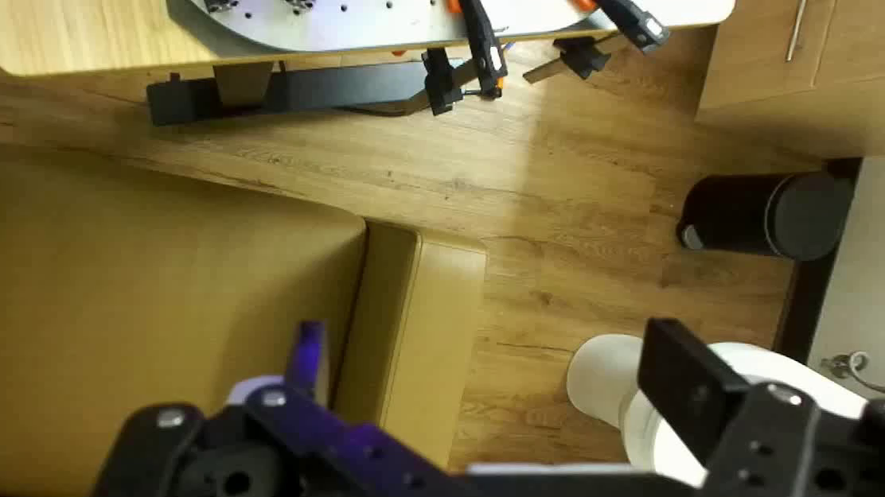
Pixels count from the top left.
- Check whether the width of the trash bin is under 8cm. True or false?
- false
